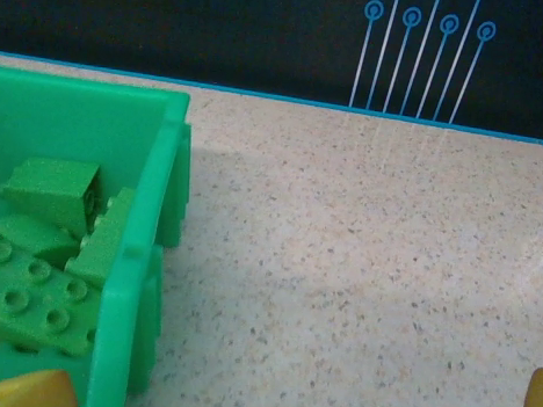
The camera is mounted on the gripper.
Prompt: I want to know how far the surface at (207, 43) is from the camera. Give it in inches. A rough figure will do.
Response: 18 inches

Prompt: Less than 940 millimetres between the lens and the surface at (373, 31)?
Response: yes

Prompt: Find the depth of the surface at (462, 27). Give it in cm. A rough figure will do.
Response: 43 centimetres

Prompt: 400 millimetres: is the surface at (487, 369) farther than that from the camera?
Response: no

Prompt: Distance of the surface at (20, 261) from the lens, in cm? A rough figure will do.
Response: 18 centimetres

